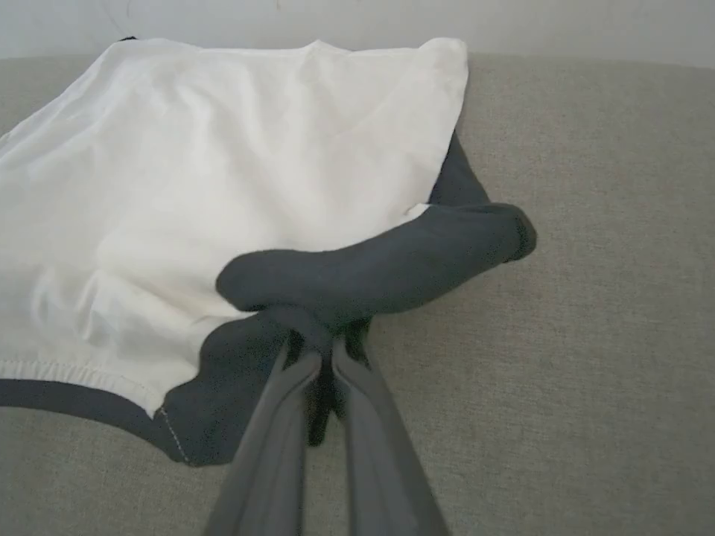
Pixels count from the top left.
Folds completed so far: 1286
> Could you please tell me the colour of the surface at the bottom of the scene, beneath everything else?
The surface is a greyish beige.
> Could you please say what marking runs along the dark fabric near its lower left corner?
A thin, light line of stitching
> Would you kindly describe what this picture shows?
A gripper's two jaws are pinching a piece of fabric that lies on a flat surface, with a pale wall behind it.
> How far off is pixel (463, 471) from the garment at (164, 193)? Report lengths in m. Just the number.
0.245
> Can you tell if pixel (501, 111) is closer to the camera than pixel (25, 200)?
no
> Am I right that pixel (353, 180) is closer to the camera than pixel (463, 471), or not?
no
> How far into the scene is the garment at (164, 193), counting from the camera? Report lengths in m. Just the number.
0.244
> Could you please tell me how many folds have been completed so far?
1286 folds
